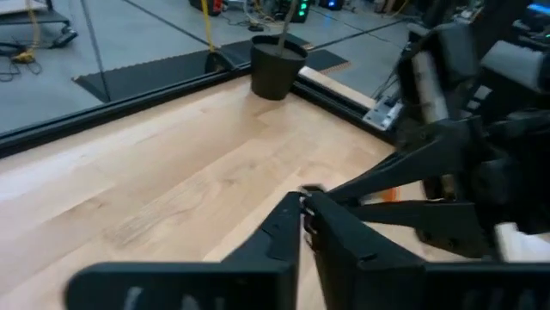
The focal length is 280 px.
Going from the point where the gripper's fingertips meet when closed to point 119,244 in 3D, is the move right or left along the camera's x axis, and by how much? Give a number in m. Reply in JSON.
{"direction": "left", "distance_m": 0.167}

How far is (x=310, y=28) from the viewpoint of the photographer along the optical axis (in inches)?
165.65

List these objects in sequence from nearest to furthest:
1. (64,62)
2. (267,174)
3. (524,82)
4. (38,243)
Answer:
(38,243) → (267,174) → (524,82) → (64,62)

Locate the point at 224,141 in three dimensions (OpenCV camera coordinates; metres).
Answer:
(-0.083, -0.026, 0.439)

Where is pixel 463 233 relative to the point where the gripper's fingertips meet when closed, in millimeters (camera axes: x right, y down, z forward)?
(89, 21, 37)

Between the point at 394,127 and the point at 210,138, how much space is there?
14.32 inches

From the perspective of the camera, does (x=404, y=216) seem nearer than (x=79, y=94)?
Yes

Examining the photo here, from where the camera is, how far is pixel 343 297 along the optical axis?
0.215ft

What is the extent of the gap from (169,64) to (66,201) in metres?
2.345

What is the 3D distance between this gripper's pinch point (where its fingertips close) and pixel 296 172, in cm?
31.6

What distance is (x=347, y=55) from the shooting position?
11.898ft

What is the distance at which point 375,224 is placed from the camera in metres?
0.382

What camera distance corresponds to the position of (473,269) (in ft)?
0.113

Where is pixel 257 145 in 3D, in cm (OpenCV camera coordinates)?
(-3.2, -1.9, 45.0)

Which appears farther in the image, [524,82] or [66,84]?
[66,84]

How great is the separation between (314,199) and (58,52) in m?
2.760

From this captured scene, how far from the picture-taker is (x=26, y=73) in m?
1.825

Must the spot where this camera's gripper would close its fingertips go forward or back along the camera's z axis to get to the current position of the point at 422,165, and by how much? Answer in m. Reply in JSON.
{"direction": "forward", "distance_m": 0.043}

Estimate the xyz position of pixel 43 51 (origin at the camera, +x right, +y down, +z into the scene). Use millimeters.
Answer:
(-1756, -800, 2071)

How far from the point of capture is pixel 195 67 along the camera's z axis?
2.430m

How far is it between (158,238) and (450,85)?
0.289 meters

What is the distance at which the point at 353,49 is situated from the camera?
3.904m

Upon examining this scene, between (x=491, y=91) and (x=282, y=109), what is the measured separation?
58.3cm

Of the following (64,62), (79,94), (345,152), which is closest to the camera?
(345,152)

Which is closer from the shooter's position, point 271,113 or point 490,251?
point 490,251

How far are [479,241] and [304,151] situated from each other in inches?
13.25

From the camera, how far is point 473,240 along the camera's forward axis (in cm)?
14.5
